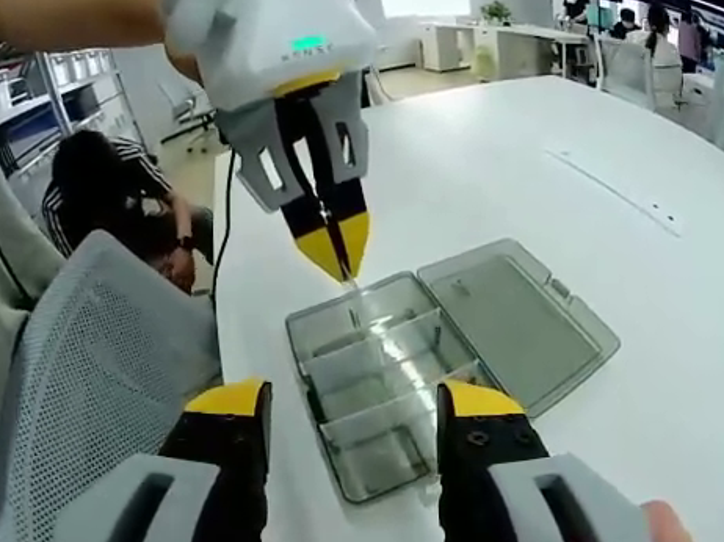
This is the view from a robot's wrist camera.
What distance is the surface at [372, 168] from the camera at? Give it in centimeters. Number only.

54.3

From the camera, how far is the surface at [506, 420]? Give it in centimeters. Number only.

8.2

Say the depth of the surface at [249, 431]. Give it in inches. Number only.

3.1

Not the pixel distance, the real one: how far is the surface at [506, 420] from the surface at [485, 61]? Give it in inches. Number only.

177.6

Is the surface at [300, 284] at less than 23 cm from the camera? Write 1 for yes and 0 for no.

0

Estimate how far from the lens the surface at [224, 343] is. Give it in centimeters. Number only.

31.6

